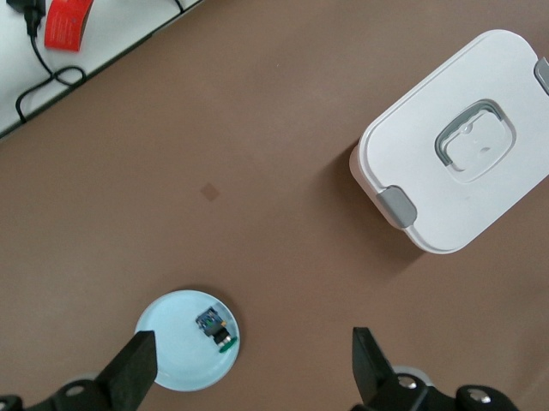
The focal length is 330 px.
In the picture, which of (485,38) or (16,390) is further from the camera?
(16,390)

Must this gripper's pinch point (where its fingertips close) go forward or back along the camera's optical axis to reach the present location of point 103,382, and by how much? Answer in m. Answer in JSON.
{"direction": "back", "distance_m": 0.052}

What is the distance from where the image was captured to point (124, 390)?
119 millimetres

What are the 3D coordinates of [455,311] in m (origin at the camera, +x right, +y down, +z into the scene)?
(0.357, 0.205, 0.662)

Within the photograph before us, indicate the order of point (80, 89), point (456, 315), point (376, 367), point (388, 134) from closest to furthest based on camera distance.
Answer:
point (376, 367) < point (388, 134) < point (80, 89) < point (456, 315)

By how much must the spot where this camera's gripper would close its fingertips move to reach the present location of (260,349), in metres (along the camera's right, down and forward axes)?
(-0.021, 0.204, 0.462)

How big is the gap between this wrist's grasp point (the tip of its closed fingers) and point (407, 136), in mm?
414

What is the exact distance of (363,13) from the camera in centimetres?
62.8

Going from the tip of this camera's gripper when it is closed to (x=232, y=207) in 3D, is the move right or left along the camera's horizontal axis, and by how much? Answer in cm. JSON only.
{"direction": "left", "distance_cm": 7.1}

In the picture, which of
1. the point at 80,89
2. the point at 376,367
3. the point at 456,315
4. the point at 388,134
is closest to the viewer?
the point at 376,367

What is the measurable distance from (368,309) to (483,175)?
31.6 cm

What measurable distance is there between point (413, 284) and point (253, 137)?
42.3 cm

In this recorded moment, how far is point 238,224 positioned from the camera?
616 millimetres

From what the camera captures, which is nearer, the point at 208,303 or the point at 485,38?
the point at 485,38

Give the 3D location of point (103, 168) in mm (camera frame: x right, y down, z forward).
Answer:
(-310, -73, 590)

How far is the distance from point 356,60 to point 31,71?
0.58 m

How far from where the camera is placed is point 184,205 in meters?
0.61

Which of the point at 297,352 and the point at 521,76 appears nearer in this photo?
the point at 521,76

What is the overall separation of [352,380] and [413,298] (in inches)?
7.89

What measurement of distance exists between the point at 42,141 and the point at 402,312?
0.74 meters

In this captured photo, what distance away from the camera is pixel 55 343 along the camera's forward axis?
1.935 ft

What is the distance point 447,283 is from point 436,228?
23.0 centimetres

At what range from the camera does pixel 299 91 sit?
621 mm

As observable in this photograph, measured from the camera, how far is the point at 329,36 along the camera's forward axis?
62.4cm

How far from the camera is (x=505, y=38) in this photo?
0.49 metres

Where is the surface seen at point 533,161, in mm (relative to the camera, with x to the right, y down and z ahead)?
(391, -73, 502)

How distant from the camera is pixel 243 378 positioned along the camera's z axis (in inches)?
24.57
